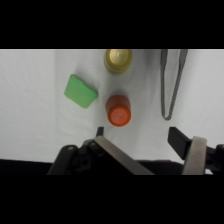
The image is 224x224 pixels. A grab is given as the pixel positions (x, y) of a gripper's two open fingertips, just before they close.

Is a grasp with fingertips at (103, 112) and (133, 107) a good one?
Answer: Yes

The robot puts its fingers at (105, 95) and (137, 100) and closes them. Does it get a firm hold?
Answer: No

